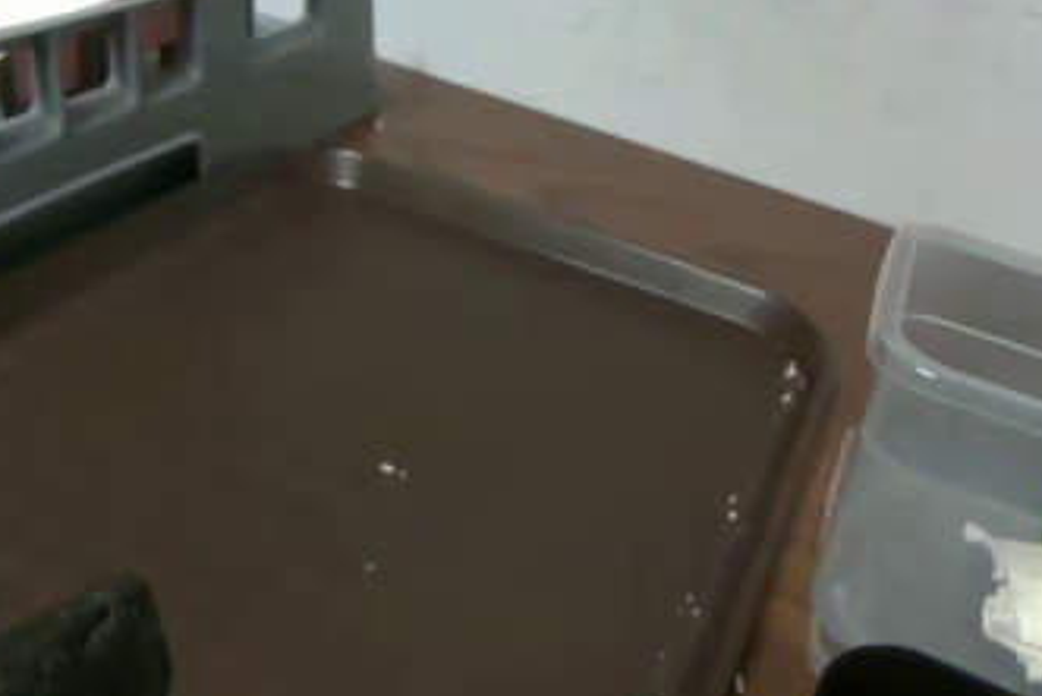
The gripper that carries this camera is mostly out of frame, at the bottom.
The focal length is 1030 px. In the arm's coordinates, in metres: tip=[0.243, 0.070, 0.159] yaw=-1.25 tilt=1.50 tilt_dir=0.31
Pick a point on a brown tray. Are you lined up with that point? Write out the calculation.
Brown tray: pixel (360, 401)
Spot straight below the gripper: below the picture
Gap right in the picture ≈ -0.087 m
Gap up in the picture ≈ 0.243 m
Picture right, in the arm's axes = (cos(yaw), sin(yaw)) = (cos(-1.25), sin(-1.25)) = (0.315, -0.949)
Picture up, in the arm's axes = (-sin(yaw), cos(yaw)) = (0.949, 0.315)
Move = gap right × picture right + gap up × picture up = -0.087 × (0.315, -0.949) + 0.243 × (0.949, 0.315) = (0.203, 0.159) m
Goal = tip + move = (0.243, 0.070) + (0.203, 0.159) = (0.446, 0.229) m
Length of the move = √(0.203² + 0.159²) = 0.258 m
Lined up (within 0.02 m)? 0.258 ≥ 0.02, so no
